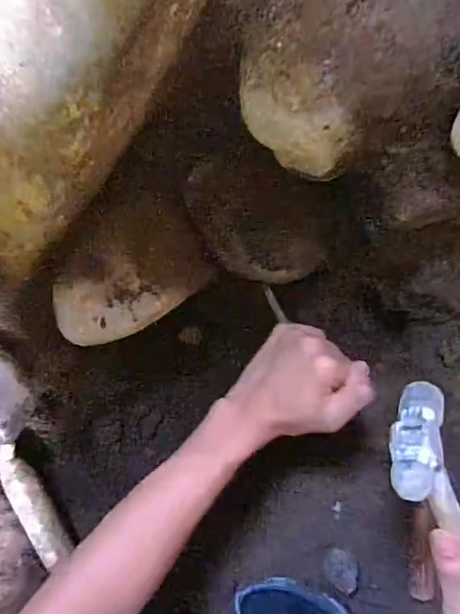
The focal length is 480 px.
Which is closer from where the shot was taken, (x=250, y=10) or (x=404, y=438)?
(x=404, y=438)

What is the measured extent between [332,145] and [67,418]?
0.364 m

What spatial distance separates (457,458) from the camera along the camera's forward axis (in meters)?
0.501

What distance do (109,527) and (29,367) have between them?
7.60 inches

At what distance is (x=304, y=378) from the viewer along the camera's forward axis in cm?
38.2

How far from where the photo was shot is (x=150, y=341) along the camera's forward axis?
565mm

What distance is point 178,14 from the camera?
332mm

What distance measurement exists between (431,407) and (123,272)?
265 mm

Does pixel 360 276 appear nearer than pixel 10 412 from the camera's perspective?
No

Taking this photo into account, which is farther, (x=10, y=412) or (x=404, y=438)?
(x=10, y=412)

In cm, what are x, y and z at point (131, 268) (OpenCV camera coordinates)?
(-9.5, -3.2, 42.5)

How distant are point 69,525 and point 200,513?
19.0cm

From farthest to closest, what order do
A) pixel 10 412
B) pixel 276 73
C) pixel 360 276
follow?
pixel 360 276, pixel 10 412, pixel 276 73

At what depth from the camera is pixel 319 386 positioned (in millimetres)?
374

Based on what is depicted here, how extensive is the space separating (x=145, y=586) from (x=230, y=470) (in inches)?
4.11

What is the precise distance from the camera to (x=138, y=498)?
35.5cm

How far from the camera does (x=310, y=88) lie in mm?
362

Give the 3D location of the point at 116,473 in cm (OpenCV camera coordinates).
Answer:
(-13.4, 19.3, 51.7)

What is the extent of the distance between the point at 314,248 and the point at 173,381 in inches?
9.05

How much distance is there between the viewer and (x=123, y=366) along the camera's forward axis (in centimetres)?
54.4

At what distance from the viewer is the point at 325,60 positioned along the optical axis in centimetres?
35.5

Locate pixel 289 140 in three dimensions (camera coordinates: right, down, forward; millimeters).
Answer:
(40, -125, 384)

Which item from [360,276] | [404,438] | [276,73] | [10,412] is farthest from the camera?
[360,276]
